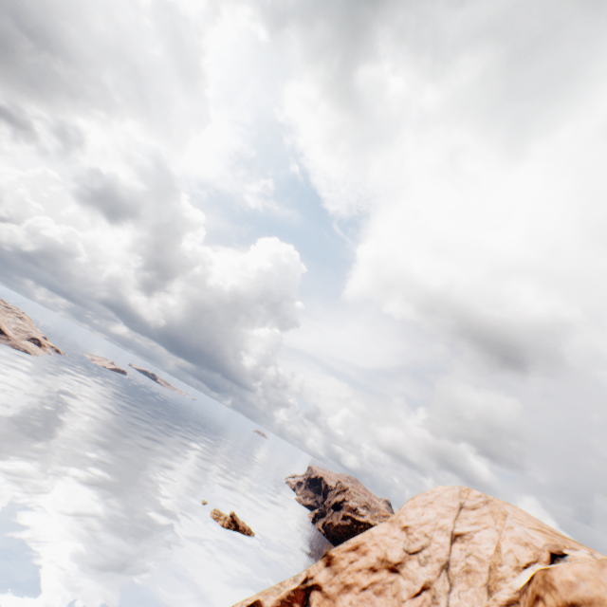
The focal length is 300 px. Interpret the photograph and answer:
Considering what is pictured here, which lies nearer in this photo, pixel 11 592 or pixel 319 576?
pixel 11 592

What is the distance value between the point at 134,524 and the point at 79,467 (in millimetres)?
16474

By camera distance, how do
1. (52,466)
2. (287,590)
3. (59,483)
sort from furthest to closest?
1. (52,466)
2. (59,483)
3. (287,590)

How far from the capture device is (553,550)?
25641 millimetres

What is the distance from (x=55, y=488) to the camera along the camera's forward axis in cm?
4438

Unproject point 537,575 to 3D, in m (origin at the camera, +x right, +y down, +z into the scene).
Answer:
(7.99, 9.28, 10.37)

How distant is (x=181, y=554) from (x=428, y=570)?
3505cm

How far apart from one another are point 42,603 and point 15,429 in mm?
39808

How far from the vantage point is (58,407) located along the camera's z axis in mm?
76812

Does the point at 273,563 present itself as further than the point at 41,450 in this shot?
Yes

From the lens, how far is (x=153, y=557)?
41500mm

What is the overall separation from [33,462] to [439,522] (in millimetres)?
60679

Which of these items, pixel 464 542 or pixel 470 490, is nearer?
pixel 464 542

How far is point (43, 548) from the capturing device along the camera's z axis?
3316 centimetres

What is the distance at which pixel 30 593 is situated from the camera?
1093 inches

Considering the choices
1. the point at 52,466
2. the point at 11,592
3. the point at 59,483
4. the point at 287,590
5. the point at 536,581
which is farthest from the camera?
the point at 52,466

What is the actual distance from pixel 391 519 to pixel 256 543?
111 ft

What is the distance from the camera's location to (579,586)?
923cm

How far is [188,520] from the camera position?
56688 mm

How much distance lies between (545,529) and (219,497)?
70.3 meters

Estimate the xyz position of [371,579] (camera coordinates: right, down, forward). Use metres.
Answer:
(8.35, 33.93, 37.38)

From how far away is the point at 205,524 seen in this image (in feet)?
193

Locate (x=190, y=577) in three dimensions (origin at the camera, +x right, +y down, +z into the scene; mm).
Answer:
(-15544, 37528, 41625)
